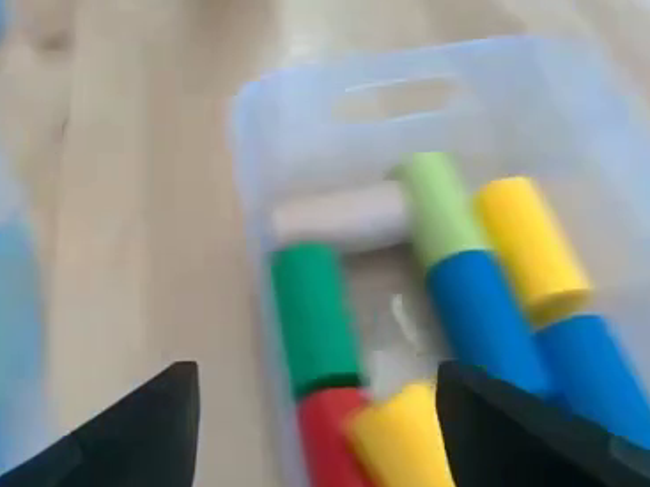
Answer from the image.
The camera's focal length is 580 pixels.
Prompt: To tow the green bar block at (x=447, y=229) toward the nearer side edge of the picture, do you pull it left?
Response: no

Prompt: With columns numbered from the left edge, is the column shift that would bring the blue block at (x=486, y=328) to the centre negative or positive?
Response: negative

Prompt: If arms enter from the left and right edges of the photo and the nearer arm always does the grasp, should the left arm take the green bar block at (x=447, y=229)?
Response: no

